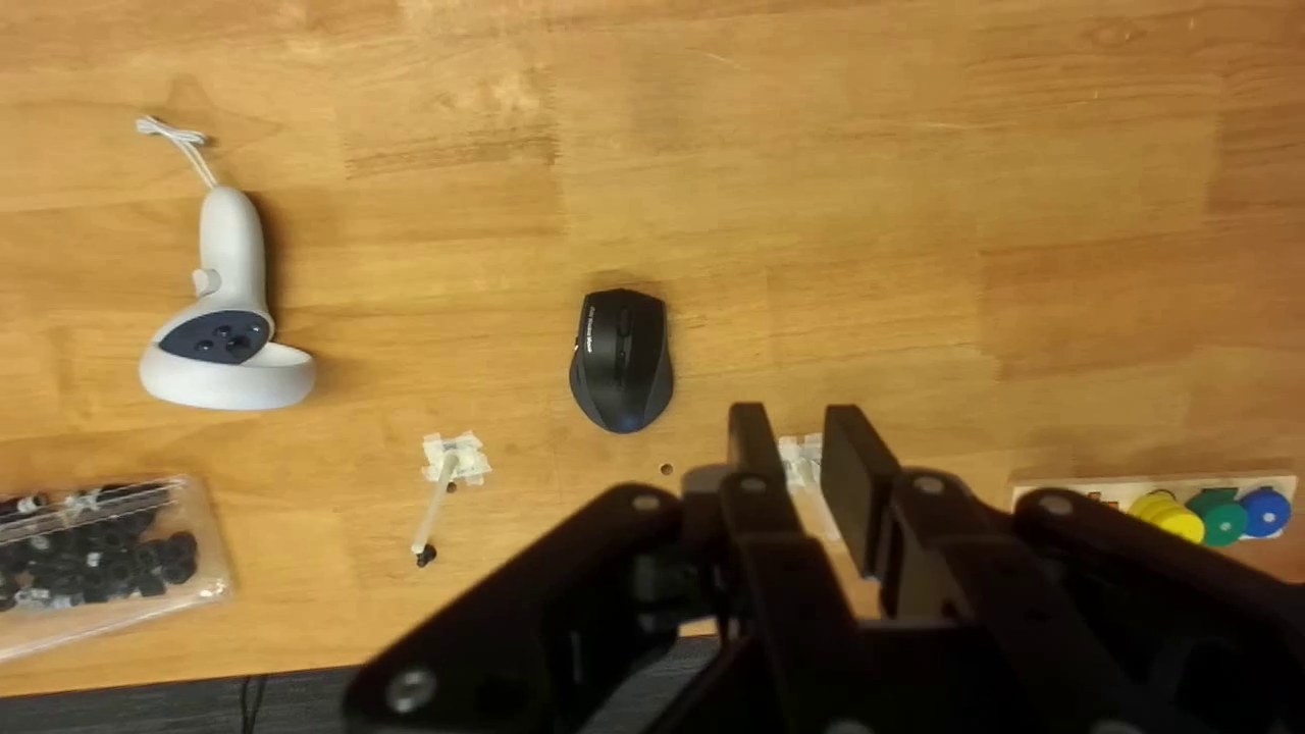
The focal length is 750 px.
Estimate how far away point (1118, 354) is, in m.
0.529
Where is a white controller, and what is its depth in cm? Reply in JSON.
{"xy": [229, 297], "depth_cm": 45.7}
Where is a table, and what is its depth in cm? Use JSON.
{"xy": [867, 184], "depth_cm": 48.3}
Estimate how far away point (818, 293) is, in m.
0.507
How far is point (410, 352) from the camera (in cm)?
51.1
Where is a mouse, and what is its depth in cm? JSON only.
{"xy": [621, 361], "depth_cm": 48.4}
